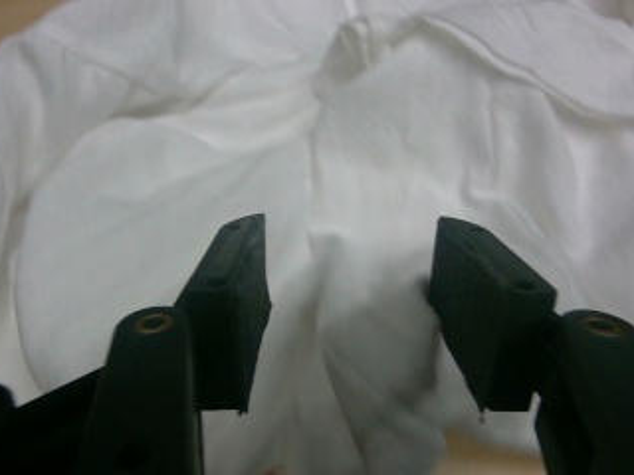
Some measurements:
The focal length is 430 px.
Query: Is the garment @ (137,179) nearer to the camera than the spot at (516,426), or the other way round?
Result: It looks like the spot at (516,426) is nearer.
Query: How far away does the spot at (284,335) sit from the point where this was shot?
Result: Somewhere near 17.8 centimeters.
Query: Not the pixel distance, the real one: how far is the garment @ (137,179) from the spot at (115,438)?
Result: Roughly 18.8 centimeters in a straight line.
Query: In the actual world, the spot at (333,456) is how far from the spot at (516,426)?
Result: Best guess: 7.2 centimeters.
